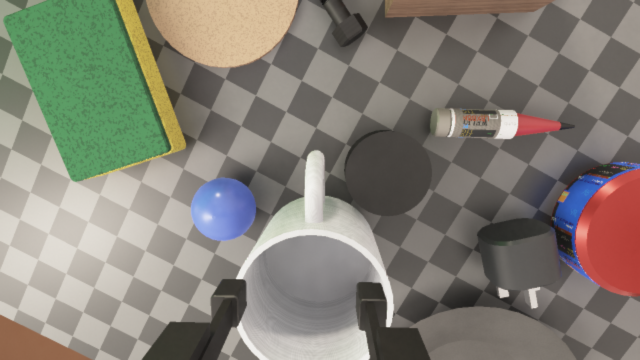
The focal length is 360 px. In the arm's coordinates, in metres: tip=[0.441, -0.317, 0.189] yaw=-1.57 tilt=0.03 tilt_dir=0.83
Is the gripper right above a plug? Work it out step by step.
Plug: at (520, 256)
Where the gripper would land: (314, 225)
Offset right in the picture ≈ 0.131 m
Offset up in the picture ≈ -0.006 m
Picture right, in the arm's axes = (cos(yaw), sin(yaw)) = (cos(-1.57), sin(-1.57)) = (0.001, -1.000)
Picture up, in the arm's axes = (-sin(yaw), cos(yaw)) = (1.000, 0.001)
Move = offset right * picture right + offset up * picture up = 0.131 * (0.001, -1.000) + (-0.006) * (1.000, 0.001) = (-0.006, -0.131) m
New position = tip + move = (0.441, -0.317) + (-0.006, -0.131) = (0.435, -0.448) m
Distance to move = sqrt((-0.006)^2 + (-0.131)^2) = 0.131 m
Lined up (within 0.02 m)? 0.131 >= 0.02, so no
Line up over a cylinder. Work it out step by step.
Cylinder: at (387, 172)
Where the gripper would land: (314, 225)
Offset right in the picture ≈ 0.048 m
Offset up in the picture ≈ 0.043 m
Picture right, in the arm's axes = (cos(yaw), sin(yaw)) = (cos(-1.57), sin(-1.57)) = (0.001, -1.000)
Picture up, in the arm's axes = (-sin(yaw), cos(yaw)) = (1.000, 0.001)
Move = offset right * picture right + offset up * picture up = 0.048 * (0.001, -1.000) + 0.043 * (1.000, 0.001) = (0.043, -0.048) m
New position = tip + move = (0.441, -0.317) + (0.043, -0.048) = (0.484, -0.365) m
Distance to move = sqrt(0.043^2 + (-0.048)^2) = 0.064 m
Already lined up (within 0.02 m)? 0.064 >= 0.02, so no
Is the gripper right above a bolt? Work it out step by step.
Bolt: at (344, 22)
Where the gripper would land: (314, 225)
Offset right in the picture ≈ 0.018 m
Offset up in the picture ≈ 0.137 m
Picture right, in the arm's axes = (cos(yaw), sin(yaw)) = (cos(-1.57), sin(-1.57)) = (0.001, -1.000)
Picture up, in the arm's axes = (-sin(yaw), cos(yaw)) = (1.000, 0.001)
Move = offset right * picture right + offset up * picture up = 0.018 * (0.001, -1.000) + 0.137 * (1.000, 0.001) = (0.137, -0.018) m
New position = tip + move = (0.441, -0.317) + (0.137, -0.018) = (0.578, -0.335) m
Distance to move = sqrt(0.137^2 + (-0.018)^2) = 0.138 m
Lined up (within 0.02 m)? 0.138 >= 0.02, so no
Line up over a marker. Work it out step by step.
Marker: at (488, 123)
Where the gripper would land: (314, 225)
Offset right in the picture ≈ 0.112 m
Offset up in the picture ≈ 0.076 m
Picture right, in the arm's axes = (cos(yaw), sin(yaw)) = (cos(-1.57), sin(-1.57)) = (0.001, -1.000)
Picture up, in the arm's axes = (-sin(yaw), cos(yaw)) = (1.000, 0.001)
Move = offset right * picture right + offset up * picture up = 0.112 * (0.001, -1.000) + 0.076 * (1.000, 0.001) = (0.076, -0.112) m
New position = tip + move = (0.441, -0.317) + (0.076, -0.112) = (0.517, -0.429) m
Distance to move = sqrt(0.076^2 + (-0.112)^2) = 0.135 m
Already lined up (within 0.02 m)? 0.135 >= 0.02, so no
